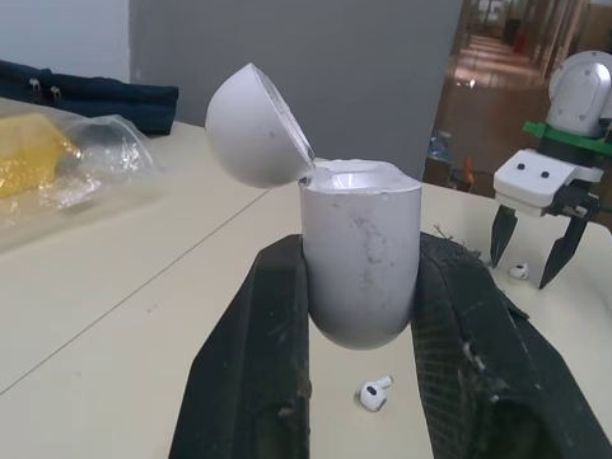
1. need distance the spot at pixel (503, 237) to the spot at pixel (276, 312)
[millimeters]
407
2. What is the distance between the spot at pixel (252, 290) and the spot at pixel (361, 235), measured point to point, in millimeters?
19
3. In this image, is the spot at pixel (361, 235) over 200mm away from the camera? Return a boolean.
False
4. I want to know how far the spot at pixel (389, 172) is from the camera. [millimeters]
85
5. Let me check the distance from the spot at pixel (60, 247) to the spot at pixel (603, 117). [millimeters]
434
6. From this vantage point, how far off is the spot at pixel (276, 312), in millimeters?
71
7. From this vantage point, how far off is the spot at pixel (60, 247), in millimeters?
394
